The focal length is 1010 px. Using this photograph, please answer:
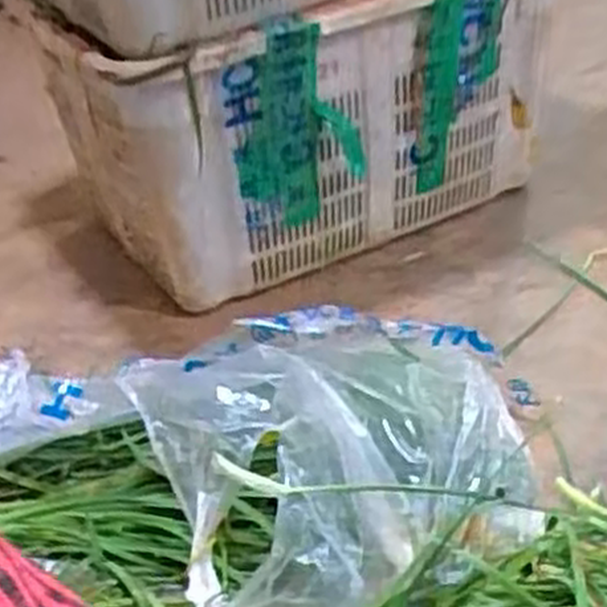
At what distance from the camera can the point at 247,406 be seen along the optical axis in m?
0.842

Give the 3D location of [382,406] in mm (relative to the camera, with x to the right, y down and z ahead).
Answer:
(70, 92, 891)

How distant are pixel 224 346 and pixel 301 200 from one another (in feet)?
1.540

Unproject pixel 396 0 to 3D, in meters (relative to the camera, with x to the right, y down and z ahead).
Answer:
(0.113, -0.360, 1.262)

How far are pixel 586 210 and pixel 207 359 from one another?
801 millimetres

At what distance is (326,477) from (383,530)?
73 millimetres

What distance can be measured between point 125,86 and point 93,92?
0.287 ft

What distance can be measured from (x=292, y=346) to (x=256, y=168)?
17.52 inches

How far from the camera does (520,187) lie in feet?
5.059

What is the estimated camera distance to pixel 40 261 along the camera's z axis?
1.580 metres

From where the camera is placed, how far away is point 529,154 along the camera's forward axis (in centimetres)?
153.8

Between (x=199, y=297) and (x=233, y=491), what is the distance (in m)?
0.576

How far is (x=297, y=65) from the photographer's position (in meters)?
1.217

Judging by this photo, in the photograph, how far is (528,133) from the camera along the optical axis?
1.497 meters

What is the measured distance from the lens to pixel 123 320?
4.635 feet

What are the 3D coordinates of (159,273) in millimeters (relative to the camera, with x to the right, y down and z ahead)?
(-202, -39, 1432)

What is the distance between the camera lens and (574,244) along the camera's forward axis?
1.479m

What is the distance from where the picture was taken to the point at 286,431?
787 mm
